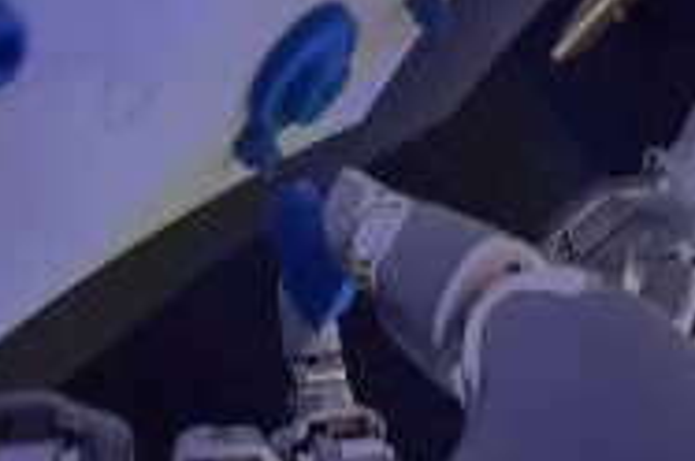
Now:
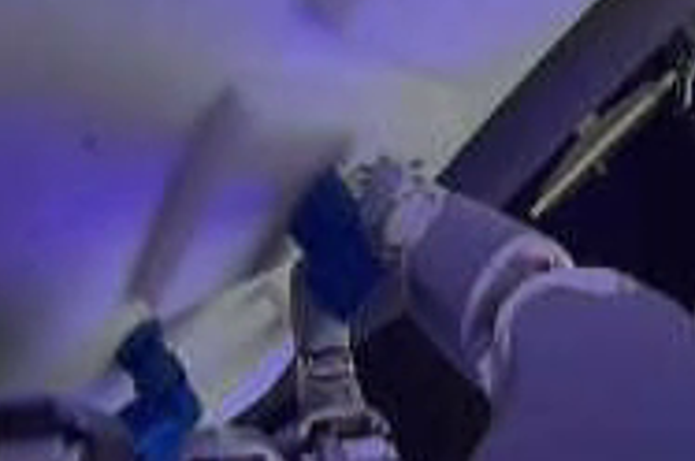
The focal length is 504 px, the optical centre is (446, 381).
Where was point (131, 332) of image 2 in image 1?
out of view
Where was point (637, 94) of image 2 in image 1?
out of view
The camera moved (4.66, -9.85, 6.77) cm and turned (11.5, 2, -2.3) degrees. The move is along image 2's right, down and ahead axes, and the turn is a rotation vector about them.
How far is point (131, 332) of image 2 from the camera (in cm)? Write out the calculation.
In image 1: out of view, so can't triangulate
Estimated depth: about 11.5 cm
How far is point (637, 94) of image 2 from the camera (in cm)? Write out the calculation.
In image 1: out of view, so can't triangulate
Estimated depth: about 133.1 cm
